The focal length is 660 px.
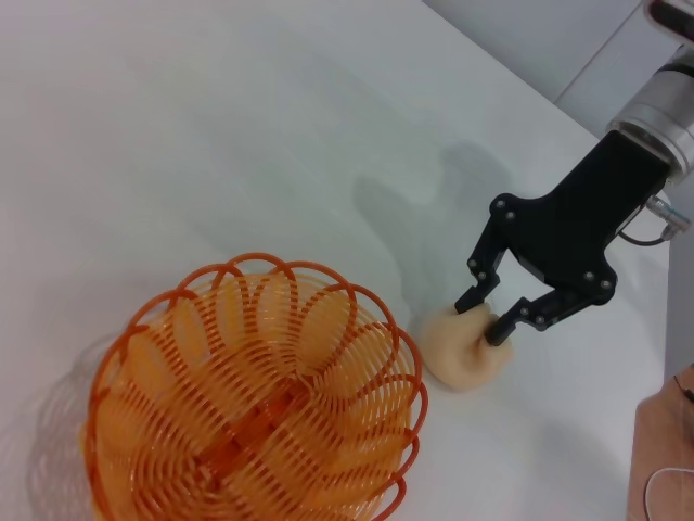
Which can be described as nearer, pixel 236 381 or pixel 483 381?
pixel 236 381

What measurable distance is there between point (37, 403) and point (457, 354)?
0.242m

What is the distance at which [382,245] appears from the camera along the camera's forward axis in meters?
0.490

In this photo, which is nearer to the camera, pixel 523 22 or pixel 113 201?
pixel 113 201

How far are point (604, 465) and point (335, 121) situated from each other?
1.111 ft

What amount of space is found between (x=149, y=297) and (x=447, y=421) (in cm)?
19.4

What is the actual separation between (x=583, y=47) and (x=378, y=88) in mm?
326

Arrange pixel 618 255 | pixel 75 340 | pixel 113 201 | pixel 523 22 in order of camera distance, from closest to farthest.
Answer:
pixel 75 340 < pixel 113 201 < pixel 618 255 < pixel 523 22

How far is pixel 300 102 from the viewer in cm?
55.7

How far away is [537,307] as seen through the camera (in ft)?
1.260

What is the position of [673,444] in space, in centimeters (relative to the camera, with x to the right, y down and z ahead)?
(84.8, 45.9, 169.4)

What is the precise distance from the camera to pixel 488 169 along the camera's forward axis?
65.9 centimetres

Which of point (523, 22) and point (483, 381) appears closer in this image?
point (483, 381)

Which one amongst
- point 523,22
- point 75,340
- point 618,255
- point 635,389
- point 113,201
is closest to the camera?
point 75,340

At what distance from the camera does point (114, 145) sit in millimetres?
411

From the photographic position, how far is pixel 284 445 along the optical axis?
0.333 metres

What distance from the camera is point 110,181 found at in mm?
391

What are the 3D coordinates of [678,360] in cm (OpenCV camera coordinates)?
(43.5, 12.5, 85.8)

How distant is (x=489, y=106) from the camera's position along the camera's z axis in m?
0.764

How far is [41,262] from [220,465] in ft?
0.444

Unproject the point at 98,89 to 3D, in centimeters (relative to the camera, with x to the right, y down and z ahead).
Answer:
(-15.8, -11.4, 43.6)

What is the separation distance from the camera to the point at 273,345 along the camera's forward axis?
1.222 ft

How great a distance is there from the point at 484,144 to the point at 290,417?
0.437 m
